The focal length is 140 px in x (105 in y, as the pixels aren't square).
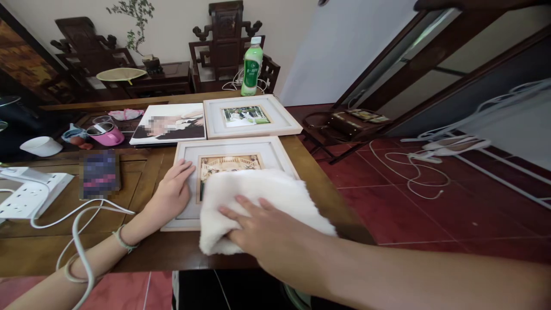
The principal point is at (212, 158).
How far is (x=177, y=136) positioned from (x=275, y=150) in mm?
252

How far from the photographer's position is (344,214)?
247 millimetres

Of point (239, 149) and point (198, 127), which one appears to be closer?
point (239, 149)

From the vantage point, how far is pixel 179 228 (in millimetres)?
227

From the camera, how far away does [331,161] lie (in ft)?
3.794

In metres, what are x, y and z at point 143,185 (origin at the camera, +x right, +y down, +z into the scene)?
(-0.158, 0.083, 0.316)

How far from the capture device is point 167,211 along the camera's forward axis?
8.59 inches

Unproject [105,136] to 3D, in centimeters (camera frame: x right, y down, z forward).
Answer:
(-33.2, -9.0, 42.7)

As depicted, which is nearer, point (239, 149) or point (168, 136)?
point (239, 149)

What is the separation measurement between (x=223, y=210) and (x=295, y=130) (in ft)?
1.102

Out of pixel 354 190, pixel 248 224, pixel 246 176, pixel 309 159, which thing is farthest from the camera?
pixel 354 190

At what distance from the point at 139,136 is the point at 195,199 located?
0.275 metres

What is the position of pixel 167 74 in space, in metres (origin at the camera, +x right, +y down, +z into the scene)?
(-0.331, -0.820, 1.009)

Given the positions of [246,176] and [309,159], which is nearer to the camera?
[246,176]

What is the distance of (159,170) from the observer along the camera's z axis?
13.38 inches

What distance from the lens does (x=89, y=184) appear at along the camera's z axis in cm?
30.3

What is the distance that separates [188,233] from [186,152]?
0.721ft

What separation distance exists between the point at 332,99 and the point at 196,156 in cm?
193.3

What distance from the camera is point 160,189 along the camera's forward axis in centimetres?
23.6

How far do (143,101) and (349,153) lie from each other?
151.1 centimetres

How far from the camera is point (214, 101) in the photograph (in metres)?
0.507

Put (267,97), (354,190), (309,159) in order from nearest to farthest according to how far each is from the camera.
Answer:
(309,159)
(267,97)
(354,190)

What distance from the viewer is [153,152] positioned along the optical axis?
1.312 ft
